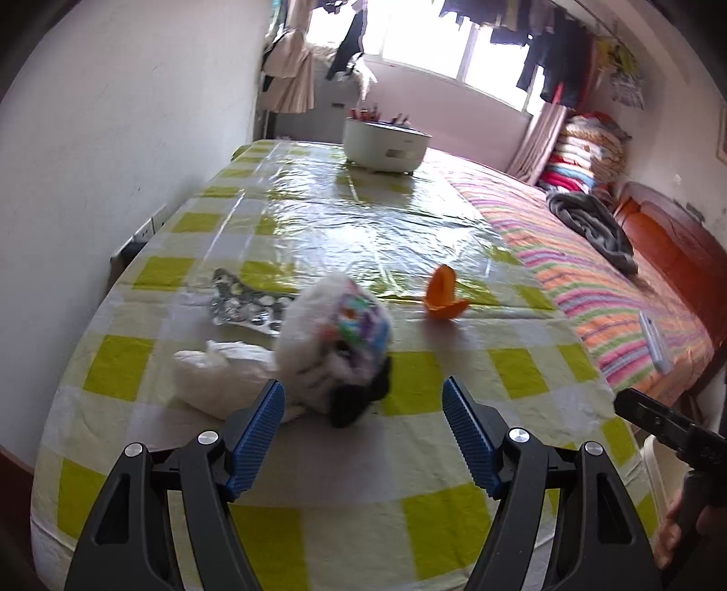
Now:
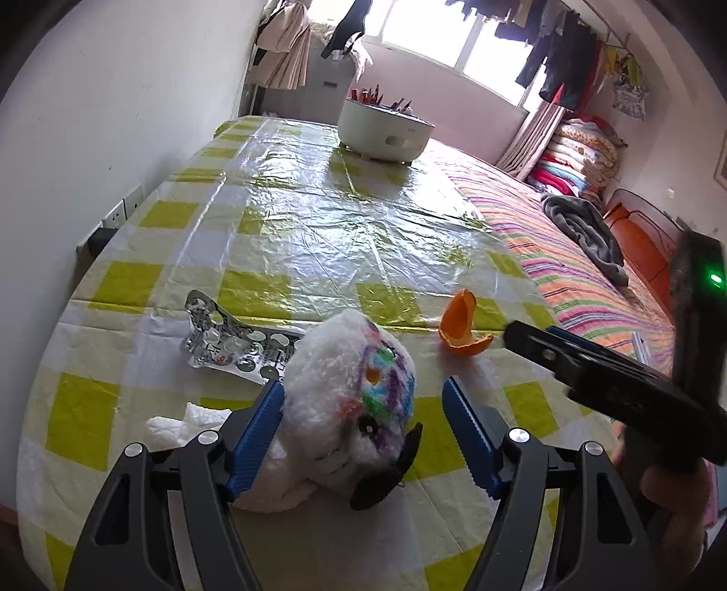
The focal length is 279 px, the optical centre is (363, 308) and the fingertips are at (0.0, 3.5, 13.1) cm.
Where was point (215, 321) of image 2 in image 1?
[236, 292]
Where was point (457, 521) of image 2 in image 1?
[435, 458]
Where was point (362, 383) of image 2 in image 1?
[339, 317]
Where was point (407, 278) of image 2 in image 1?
[399, 264]
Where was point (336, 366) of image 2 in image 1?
[318, 304]
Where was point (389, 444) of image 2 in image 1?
[362, 367]
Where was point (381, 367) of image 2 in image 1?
[356, 308]
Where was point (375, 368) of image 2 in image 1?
[351, 309]
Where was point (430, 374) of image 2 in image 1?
[415, 335]
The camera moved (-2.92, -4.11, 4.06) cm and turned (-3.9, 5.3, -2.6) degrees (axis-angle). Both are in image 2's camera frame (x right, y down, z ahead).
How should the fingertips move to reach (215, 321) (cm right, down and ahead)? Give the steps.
Same point in image 1: (236, 292)
Lens distortion: too large to triangulate
Depth by eye: about 16.0 cm
Right of the camera: about -9.4 cm
Down from the camera: about 0.8 cm
Offset = (right, down, depth) - fingertips = (-9.4, 0.8, 16.0) - (0.0, 3.5, 13.1) = (-9.4, -2.7, 2.9) cm
If I closed now, would that point be between the fingertips? no
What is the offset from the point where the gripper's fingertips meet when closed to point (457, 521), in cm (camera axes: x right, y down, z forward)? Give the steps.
Same point in image 1: (435, 458)
Lens distortion: too large to triangulate
Depth by eye: about 12.5 cm
Right of the camera: about 5.7 cm
Down from the camera: about 12.9 cm
Offset = (right, down, depth) - fingertips = (5.7, 12.9, 12.5) - (0.0, 3.5, 13.1) = (5.7, 9.4, -0.6) cm
If I closed now, would that point be between the fingertips? no
